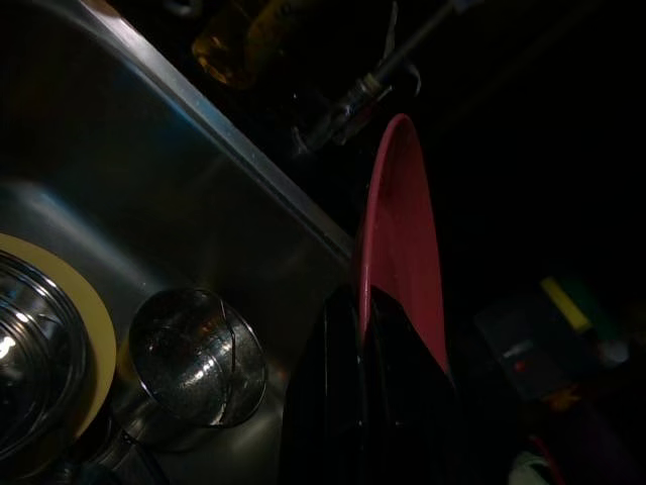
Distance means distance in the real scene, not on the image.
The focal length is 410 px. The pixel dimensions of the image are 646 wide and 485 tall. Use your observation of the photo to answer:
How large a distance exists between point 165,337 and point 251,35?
1.004 feet

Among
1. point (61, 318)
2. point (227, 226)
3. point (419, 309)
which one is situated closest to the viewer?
point (419, 309)

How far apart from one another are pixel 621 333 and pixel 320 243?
1.248ft

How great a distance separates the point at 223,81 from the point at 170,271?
0.20 m

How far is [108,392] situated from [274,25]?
367mm

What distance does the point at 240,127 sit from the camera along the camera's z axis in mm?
395

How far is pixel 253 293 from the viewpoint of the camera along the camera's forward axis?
438 millimetres

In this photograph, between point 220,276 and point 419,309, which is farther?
point 220,276

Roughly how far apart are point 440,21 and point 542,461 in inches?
15.79

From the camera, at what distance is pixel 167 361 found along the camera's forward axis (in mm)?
384

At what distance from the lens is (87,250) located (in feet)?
1.31

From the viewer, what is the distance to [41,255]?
1.052 feet

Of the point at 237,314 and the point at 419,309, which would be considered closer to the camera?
the point at 419,309

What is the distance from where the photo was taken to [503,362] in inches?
19.39

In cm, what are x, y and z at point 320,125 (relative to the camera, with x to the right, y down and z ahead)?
(0.1, -11.5, 44.3)

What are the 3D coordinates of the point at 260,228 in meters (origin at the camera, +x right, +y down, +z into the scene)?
(-0.058, -0.004, 0.408)

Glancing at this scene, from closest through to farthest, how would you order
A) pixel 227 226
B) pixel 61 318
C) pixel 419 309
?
pixel 419 309
pixel 61 318
pixel 227 226

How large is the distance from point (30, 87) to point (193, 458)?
357 mm

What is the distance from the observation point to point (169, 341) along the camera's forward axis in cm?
39.2

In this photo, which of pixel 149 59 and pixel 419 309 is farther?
pixel 149 59

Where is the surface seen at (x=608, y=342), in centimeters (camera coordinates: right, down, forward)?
(34.2, 12.9, 48.2)

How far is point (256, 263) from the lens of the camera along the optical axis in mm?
423

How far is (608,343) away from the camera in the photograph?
48.2cm
